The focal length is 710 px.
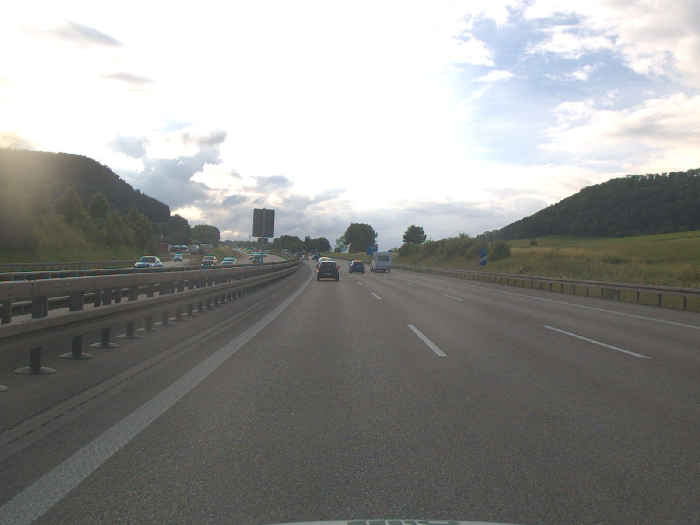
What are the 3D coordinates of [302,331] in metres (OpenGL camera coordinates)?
(-1.03, -1.42, -15.31)

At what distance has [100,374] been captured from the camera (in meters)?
9.01

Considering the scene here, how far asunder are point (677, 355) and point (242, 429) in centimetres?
858

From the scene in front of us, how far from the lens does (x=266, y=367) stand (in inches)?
395

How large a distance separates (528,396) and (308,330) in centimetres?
775

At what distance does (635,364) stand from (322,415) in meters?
5.99

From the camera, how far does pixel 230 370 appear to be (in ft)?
31.8

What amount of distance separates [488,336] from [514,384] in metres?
5.78

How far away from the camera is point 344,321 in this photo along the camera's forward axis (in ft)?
59.1

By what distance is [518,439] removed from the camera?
240 inches

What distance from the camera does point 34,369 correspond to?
350 inches

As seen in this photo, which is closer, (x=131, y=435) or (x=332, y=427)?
(x=131, y=435)

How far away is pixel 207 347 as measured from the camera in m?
12.2

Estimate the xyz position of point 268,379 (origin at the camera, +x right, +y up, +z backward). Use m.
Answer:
(-1.04, -1.43, -9.05)

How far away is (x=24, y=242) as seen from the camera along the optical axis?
62.4m

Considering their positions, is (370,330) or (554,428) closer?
(554,428)

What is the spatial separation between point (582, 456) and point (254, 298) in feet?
73.0

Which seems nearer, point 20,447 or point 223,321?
point 20,447

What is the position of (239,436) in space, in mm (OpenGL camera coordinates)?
(-942, -1418, -6057)

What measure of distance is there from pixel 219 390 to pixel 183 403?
2.66 feet

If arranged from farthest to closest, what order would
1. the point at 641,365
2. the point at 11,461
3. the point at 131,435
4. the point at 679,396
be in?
1. the point at 641,365
2. the point at 679,396
3. the point at 131,435
4. the point at 11,461

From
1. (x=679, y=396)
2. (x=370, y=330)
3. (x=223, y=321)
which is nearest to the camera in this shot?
(x=679, y=396)

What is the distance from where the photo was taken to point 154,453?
18.3ft
